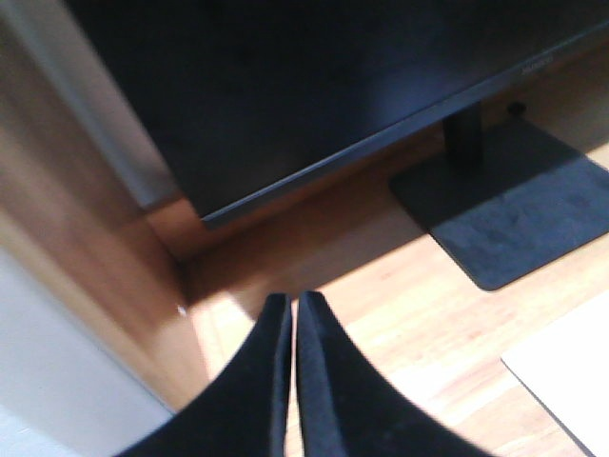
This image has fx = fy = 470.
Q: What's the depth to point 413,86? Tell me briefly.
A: 12.5 inches.
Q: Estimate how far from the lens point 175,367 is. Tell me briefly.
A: Looks like 14.1 inches.
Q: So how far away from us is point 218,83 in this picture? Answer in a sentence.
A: Its depth is about 10.9 inches.
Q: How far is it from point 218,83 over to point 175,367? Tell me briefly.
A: Best guess: 8.5 inches.
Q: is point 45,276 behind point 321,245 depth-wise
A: no
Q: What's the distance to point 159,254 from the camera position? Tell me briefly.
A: About 19.2 inches.
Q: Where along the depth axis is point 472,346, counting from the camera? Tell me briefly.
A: Around 14.7 inches.
